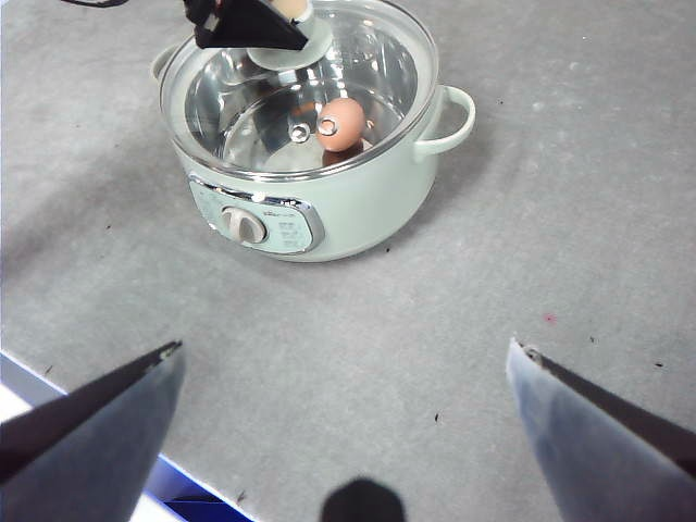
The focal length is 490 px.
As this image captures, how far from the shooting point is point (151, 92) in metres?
0.631

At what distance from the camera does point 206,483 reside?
15.12 inches

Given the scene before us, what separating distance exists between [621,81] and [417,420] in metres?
0.456

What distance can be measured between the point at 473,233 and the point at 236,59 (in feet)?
0.918

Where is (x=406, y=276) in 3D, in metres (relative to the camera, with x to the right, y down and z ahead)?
(0.047, 0.016, 0.462)

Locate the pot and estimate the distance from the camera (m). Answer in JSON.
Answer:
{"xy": [326, 218], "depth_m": 0.397}

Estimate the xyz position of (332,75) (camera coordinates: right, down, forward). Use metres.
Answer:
(-0.024, -0.184, 0.491)

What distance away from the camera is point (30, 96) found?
65.0cm

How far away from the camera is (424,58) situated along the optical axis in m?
0.422

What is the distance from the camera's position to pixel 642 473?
3.34 inches

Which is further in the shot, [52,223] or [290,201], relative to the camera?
[52,223]

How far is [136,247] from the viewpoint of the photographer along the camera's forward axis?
19.98 inches

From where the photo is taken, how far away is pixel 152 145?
0.582 m

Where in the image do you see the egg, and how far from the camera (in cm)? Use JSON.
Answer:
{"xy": [344, 123], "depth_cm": 43.1}

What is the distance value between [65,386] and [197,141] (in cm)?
24.6

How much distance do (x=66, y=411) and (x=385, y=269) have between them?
0.390m

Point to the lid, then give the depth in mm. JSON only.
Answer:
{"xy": [249, 109], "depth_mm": 491}

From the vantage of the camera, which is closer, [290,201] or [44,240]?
[290,201]

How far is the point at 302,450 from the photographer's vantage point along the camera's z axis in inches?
15.35

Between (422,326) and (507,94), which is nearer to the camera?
(422,326)
